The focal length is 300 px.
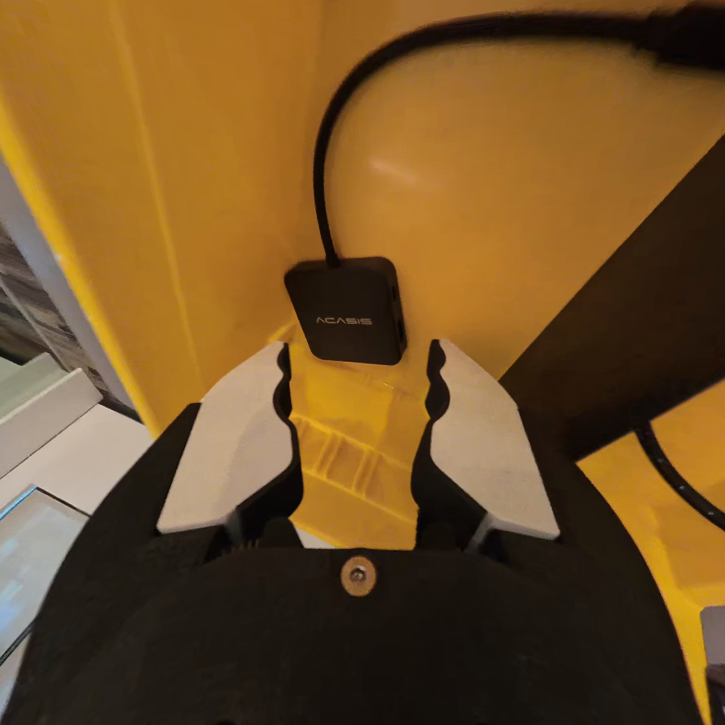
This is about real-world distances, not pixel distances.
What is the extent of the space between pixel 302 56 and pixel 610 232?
0.13 meters

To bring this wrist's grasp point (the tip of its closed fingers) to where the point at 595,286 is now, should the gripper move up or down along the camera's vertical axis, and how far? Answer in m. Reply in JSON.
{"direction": "up", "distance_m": 0.021}

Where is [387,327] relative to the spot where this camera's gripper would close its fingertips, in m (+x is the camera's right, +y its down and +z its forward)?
(0.014, -0.010, 0.018)

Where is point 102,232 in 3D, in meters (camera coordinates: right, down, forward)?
(-0.063, -0.031, 0.073)

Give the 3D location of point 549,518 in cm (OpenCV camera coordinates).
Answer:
(3.8, 3.2, 6.2)

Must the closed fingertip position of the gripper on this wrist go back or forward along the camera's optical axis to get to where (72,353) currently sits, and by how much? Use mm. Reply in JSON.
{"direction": "forward", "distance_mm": 2201}

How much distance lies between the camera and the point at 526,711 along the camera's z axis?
37 millimetres

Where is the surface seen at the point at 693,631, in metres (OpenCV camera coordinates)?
(0.172, 0.140, 0.158)

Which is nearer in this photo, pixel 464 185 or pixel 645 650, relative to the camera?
pixel 645 650

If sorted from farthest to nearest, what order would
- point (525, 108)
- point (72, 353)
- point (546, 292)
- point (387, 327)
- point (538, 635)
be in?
point (72, 353) > point (387, 327) > point (546, 292) > point (525, 108) > point (538, 635)

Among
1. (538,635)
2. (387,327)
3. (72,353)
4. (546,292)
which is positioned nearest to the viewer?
(538,635)

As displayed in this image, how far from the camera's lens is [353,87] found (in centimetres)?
11.0

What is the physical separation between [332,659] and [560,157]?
5.84 inches

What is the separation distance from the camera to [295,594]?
0.05 m

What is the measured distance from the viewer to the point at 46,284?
0.944ft

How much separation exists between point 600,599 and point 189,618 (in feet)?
0.21

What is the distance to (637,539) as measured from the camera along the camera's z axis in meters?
0.18

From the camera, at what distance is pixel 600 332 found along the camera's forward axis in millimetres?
103

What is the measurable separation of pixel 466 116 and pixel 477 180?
0.069 feet

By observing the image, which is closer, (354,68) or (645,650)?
(645,650)

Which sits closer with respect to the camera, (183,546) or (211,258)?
(183,546)

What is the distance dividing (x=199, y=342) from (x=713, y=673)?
2.69 meters

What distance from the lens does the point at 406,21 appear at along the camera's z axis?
0.323ft

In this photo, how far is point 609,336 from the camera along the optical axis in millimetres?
97

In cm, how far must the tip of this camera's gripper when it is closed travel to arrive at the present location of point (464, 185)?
7.8

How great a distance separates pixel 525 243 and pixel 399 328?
71 millimetres

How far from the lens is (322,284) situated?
0.16 meters
